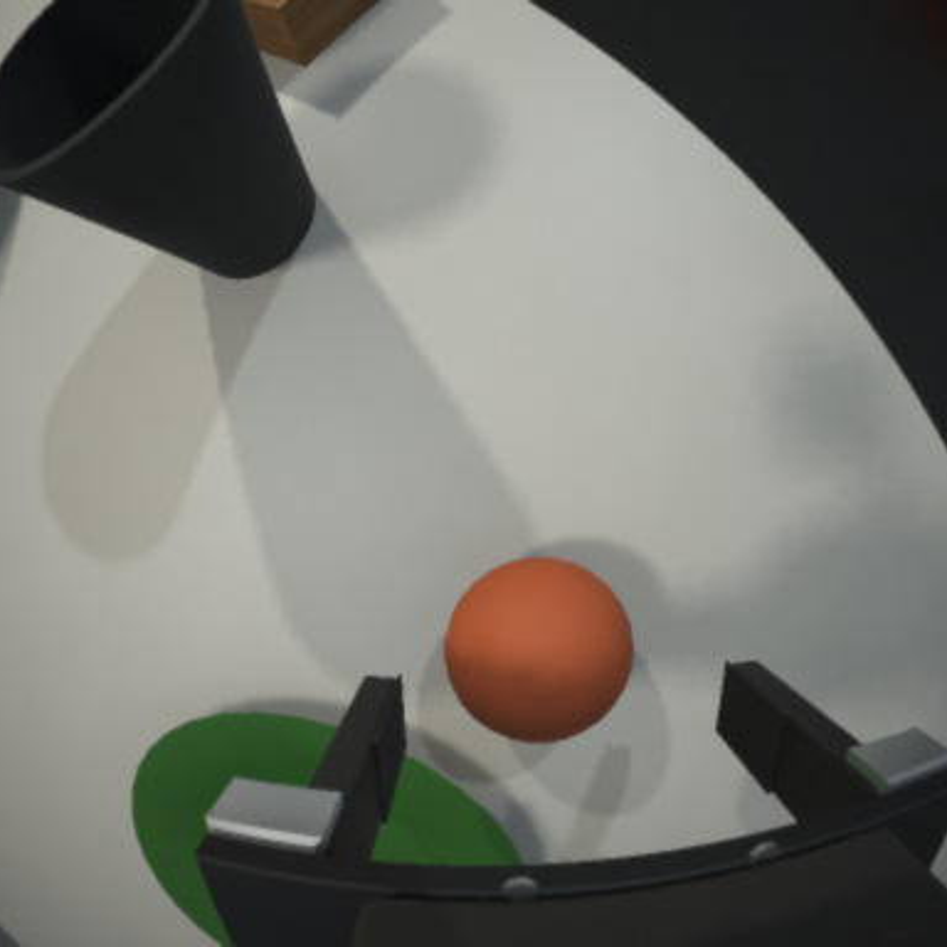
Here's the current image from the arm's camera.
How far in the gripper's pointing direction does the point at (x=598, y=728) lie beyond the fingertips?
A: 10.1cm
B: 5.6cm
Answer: B
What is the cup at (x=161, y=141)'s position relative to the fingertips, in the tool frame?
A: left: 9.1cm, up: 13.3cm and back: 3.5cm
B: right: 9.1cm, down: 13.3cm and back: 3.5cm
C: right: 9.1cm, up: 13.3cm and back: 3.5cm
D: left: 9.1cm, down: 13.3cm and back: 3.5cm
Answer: A
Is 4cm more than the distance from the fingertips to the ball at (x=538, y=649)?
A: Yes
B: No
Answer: A
